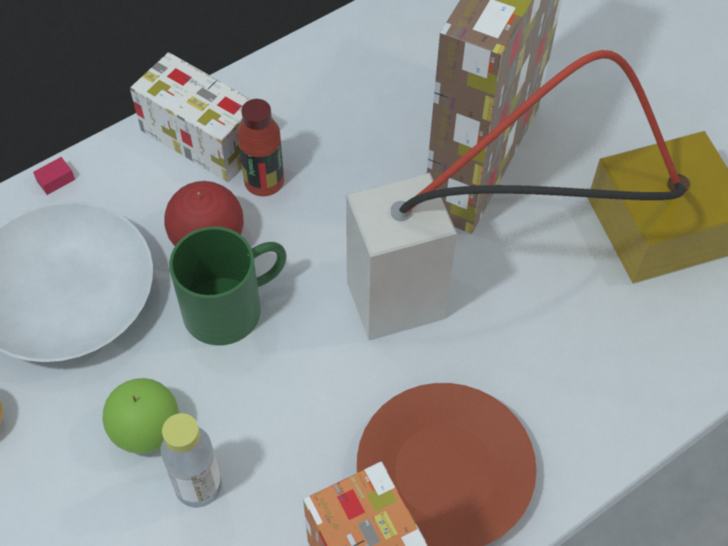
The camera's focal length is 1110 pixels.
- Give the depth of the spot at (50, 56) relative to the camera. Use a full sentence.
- From where the picture was taken, the spot at (50, 56) is about 1.595 m away.
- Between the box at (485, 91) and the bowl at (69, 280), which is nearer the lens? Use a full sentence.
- Comparing how far the bowl at (69, 280) and the box at (485, 91) are from the camera, the nearer is the box.
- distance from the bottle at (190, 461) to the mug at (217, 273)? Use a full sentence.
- The segment joining the bottle at (190, 461) and the mug at (217, 273) has a length of 0.254 m.
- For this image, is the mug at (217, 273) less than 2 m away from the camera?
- Yes
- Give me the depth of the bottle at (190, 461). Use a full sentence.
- The bottle at (190, 461) lies at roughly 0.944 m from the camera.
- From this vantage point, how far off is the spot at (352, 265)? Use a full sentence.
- The spot at (352, 265) has a depth from the camera of 1.087 m.
